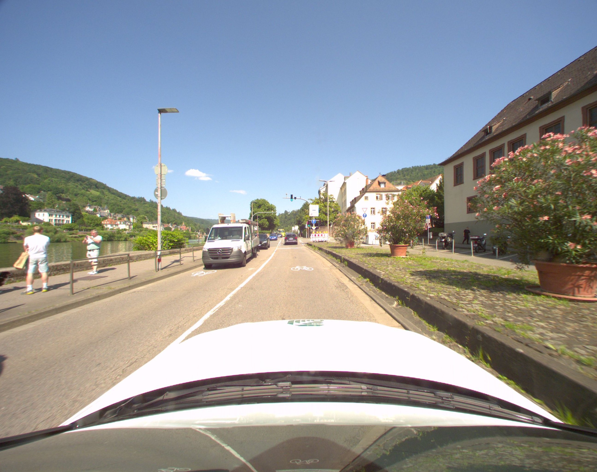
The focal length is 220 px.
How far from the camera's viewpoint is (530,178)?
14.0ft

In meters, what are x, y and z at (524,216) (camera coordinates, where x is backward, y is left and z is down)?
(-3.65, -3.62, -0.29)

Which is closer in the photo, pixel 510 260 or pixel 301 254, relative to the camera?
pixel 510 260

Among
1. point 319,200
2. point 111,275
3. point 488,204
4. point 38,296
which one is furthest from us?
point 319,200

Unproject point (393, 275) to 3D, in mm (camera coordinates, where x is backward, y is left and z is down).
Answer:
(-5708, -2312, 1021)

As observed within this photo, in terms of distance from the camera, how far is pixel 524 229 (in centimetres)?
393

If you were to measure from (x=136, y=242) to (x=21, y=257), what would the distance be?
13.9 meters

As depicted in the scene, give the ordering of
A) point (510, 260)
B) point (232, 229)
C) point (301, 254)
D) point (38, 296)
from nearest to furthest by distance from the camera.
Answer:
point (510, 260), point (38, 296), point (232, 229), point (301, 254)

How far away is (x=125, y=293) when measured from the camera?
250 inches

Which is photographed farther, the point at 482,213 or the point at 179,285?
the point at 179,285

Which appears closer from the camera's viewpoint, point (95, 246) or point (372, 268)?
point (372, 268)

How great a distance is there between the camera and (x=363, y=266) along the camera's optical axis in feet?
23.7

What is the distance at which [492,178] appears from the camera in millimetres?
4244

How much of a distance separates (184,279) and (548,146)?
9.94m

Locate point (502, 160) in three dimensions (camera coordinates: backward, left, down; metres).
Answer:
(-4.08, -3.64, -1.34)

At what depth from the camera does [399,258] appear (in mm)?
8796

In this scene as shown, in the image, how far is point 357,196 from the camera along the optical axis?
50.8 m

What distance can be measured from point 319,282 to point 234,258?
5.34m

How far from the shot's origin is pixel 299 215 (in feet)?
229

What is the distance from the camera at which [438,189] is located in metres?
34.4

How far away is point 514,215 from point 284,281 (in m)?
5.73

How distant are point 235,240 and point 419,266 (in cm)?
830

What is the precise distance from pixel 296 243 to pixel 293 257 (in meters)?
17.4
